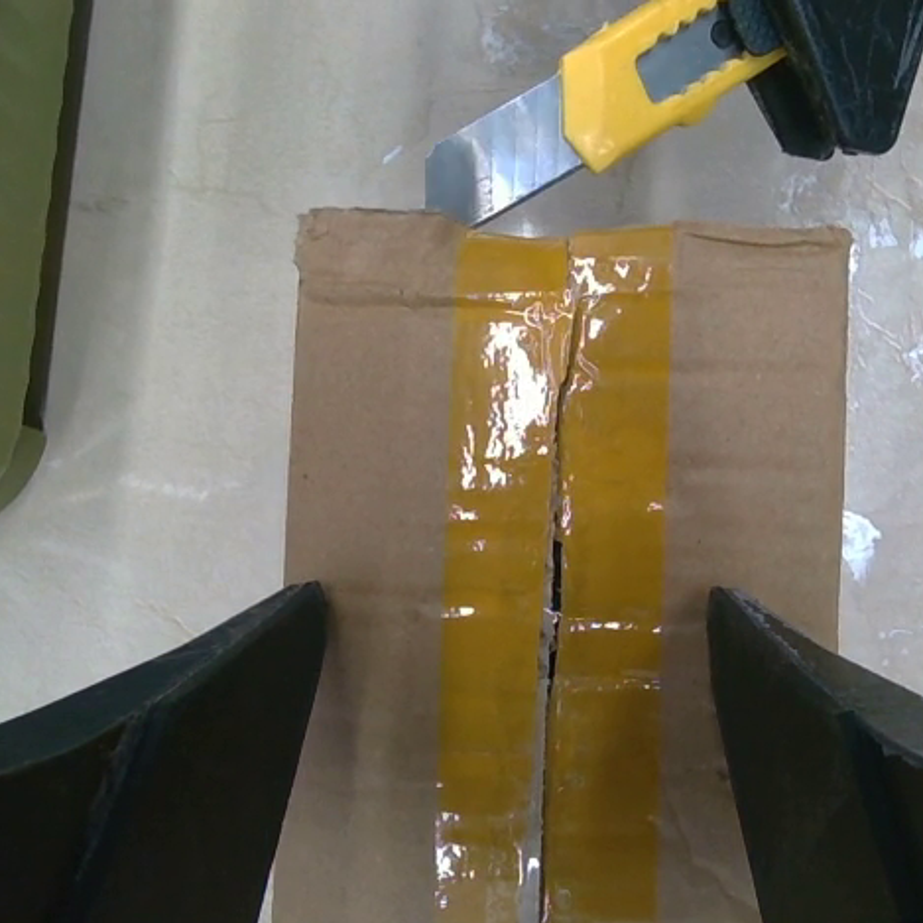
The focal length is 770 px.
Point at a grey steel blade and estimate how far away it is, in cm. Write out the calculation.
Pixel: (510, 156)
Edge pixels: (427, 202), (562, 125)
Apparent size = sqrt((562 - 427)**2 + (202 - 125)**2) = 155 px
Physical size ~ 3.2 cm
Depth = focal length * physical size / apparent size = 770 * 3.2 / 155 = 15.9 cm
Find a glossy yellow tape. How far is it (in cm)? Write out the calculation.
Pixel: (510, 280)
Edge pixels: (445, 589), (548, 594)
Apparent size = sqrt((548 - 445)**2 + (594 - 589)**2) = 103 px
Physical size ~ 2.0 cm
Depth = focal length * physical size / apparent size = 770 * 2.0 / 103 = 15.0 cm
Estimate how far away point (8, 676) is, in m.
0.296
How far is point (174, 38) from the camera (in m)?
0.295
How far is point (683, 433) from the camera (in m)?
0.150
